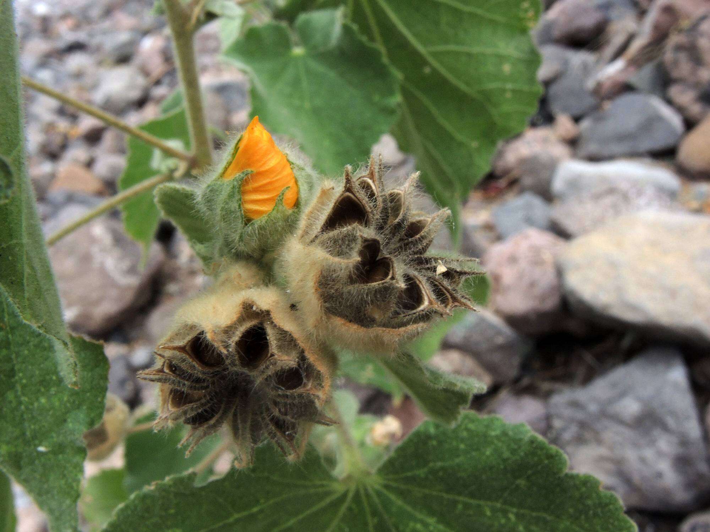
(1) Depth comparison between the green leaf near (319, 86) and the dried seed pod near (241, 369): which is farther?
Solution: I'd go with the green leaf.
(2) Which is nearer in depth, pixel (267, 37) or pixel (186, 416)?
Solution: The closer one is pixel (186, 416).
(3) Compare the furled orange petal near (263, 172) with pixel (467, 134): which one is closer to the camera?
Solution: the furled orange petal near (263, 172)
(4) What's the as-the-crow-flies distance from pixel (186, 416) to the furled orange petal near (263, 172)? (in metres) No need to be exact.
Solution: Somewhere around 0.02 meters.
